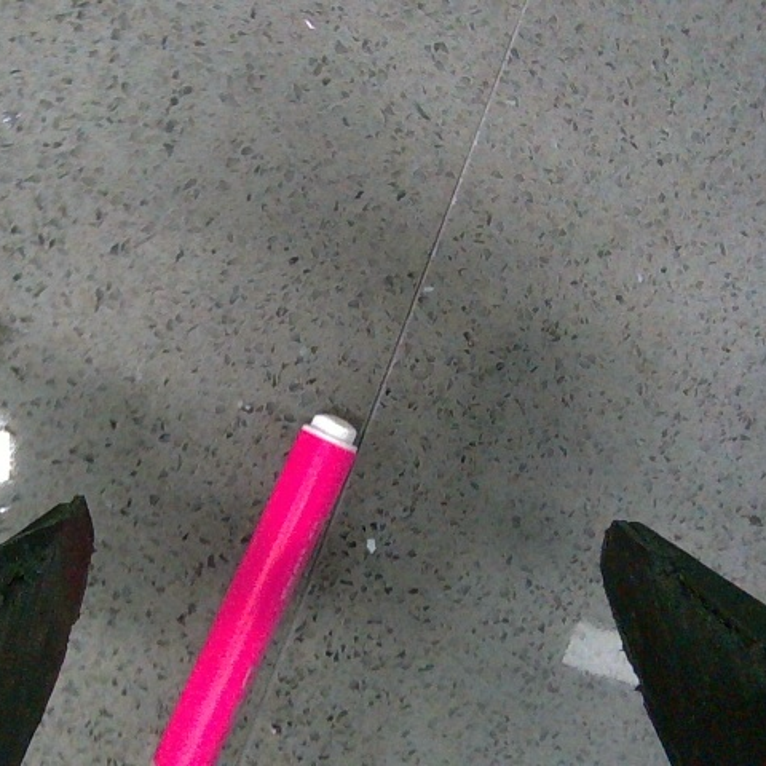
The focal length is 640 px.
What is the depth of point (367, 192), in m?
0.167
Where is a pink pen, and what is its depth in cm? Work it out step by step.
Location: (319, 461)
Edges: (230, 584), (284, 608)
Span in pixels = √((284 − 230)² + (608 − 584)²) = 59 px
Real span ≈ 1.5 cm
Depth = focal length × real span ÷ span in pixels = 640 × 1.5 ÷ 59 = 16.3 cm
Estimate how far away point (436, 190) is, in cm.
17.2
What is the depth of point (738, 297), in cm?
19.8
